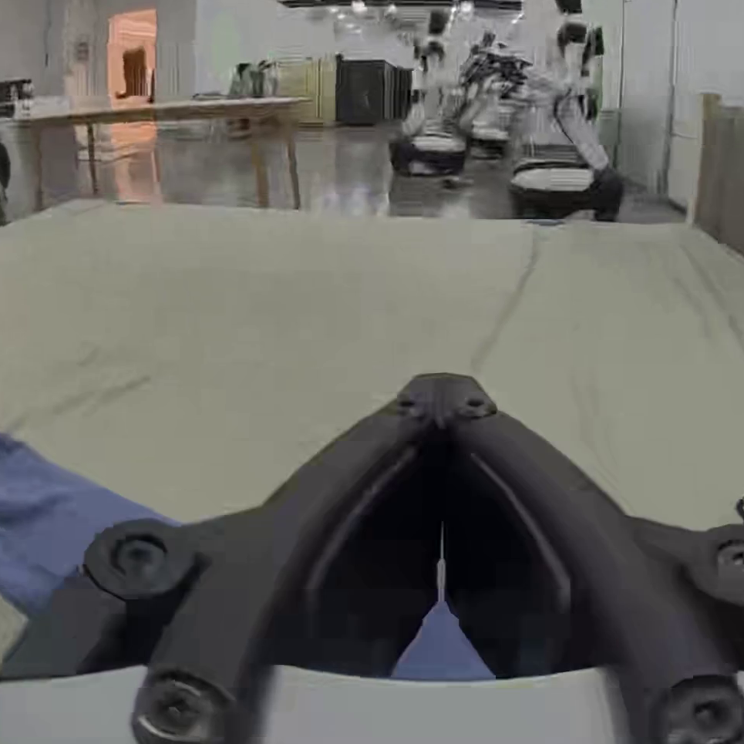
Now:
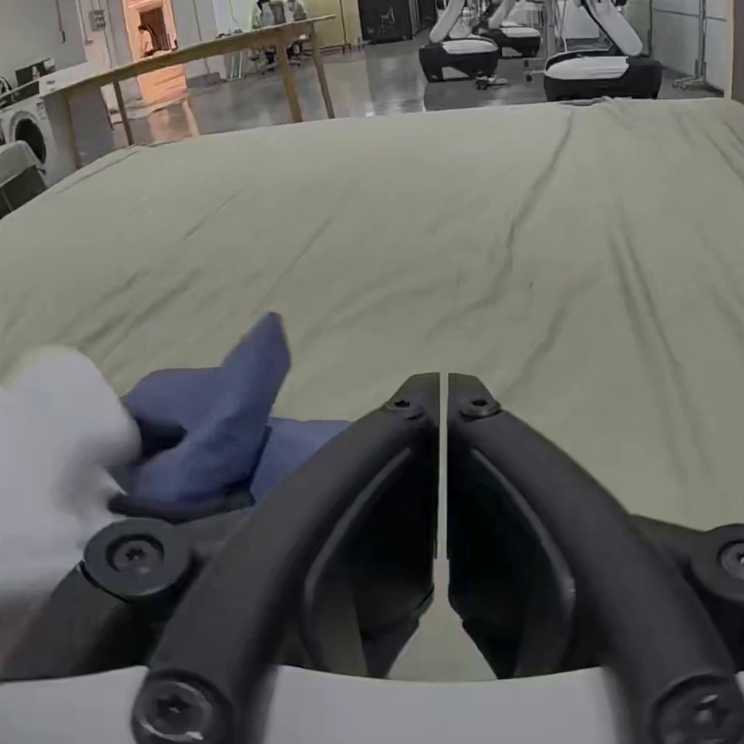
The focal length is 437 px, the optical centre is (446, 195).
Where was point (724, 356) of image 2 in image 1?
[676, 490]
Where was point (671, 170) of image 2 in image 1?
[633, 303]
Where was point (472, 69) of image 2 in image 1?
[439, 167]
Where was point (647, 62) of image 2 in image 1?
[611, 177]
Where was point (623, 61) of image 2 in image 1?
[588, 174]
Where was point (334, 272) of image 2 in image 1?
[305, 384]
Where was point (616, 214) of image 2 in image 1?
[579, 348]
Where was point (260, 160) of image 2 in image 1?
[230, 245]
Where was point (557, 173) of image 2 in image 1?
[523, 299]
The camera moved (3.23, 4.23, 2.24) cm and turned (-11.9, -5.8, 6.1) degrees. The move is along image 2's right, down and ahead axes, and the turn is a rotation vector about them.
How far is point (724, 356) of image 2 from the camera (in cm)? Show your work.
Same point in image 1: (676, 490)
Lens distortion: too large to triangulate
Depth by eye ≈ 29.6 cm
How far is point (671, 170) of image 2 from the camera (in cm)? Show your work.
Same point in image 1: (633, 303)
Lens distortion: too large to triangulate
Depth by eye ≈ 63.1 cm
